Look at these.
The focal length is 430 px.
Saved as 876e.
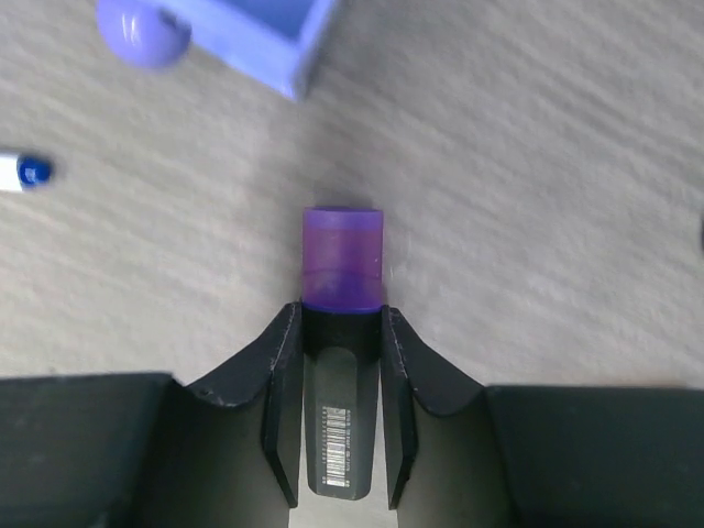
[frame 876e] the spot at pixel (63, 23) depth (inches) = 4.9
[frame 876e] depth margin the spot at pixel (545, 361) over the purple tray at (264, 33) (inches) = 4.2
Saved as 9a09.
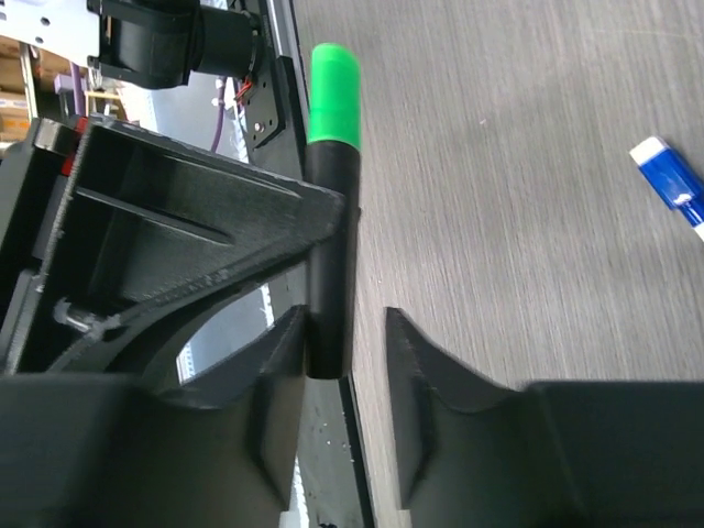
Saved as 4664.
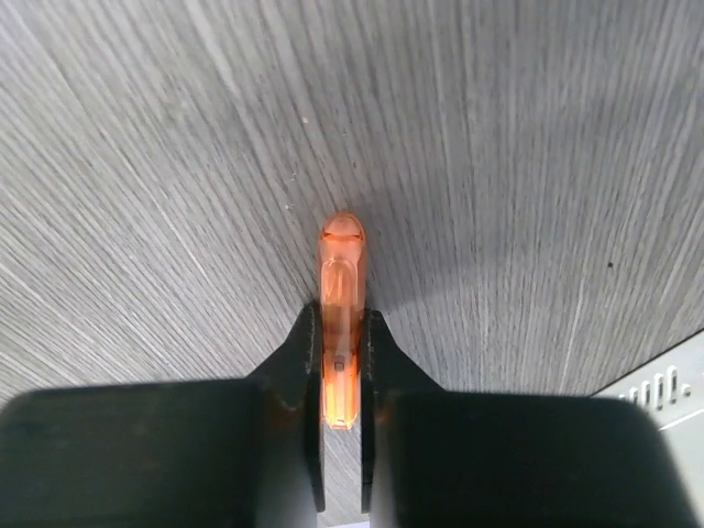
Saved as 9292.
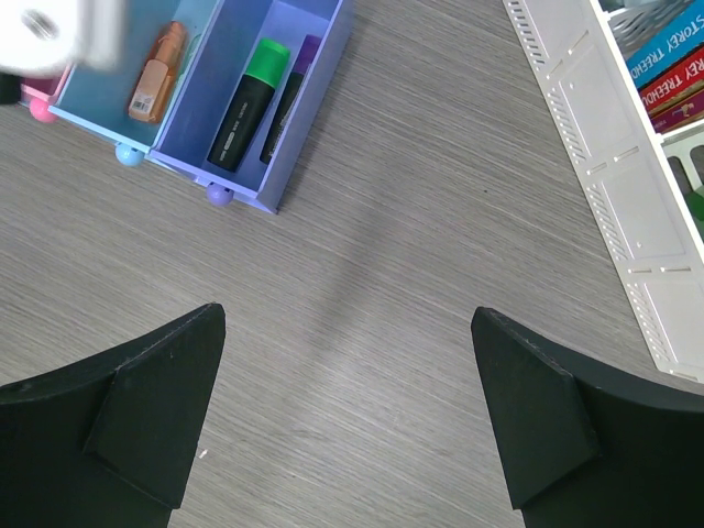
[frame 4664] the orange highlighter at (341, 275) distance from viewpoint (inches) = 4.7
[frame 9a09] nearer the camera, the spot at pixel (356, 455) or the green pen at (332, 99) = green pen at (332, 99)
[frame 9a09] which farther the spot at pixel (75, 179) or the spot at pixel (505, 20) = spot at pixel (505, 20)
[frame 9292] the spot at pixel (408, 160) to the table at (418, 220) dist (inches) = 1.9
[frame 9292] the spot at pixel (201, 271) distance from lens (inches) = 13.6
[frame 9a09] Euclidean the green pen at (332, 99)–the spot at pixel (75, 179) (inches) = 3.2
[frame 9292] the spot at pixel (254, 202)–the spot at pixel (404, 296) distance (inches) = 5.3
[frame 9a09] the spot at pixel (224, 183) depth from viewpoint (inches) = 5.3
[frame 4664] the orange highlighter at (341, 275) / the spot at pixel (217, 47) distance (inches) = 2.5
